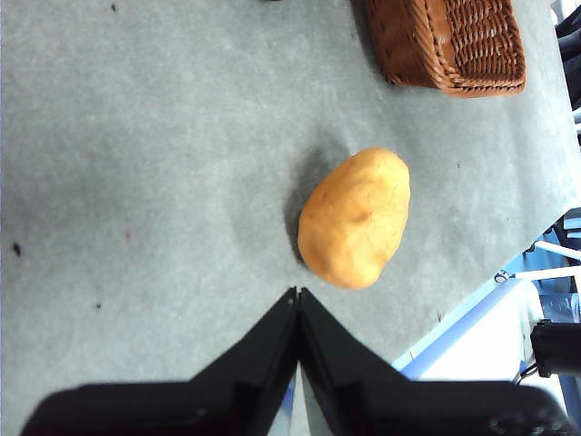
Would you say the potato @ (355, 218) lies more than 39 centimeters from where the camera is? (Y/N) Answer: N
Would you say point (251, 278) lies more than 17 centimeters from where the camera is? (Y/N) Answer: Y
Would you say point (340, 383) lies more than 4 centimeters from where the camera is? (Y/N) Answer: Y
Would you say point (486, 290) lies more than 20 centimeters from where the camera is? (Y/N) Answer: Y
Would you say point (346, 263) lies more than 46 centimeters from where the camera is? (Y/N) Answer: N
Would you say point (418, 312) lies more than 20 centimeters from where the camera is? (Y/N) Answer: Y
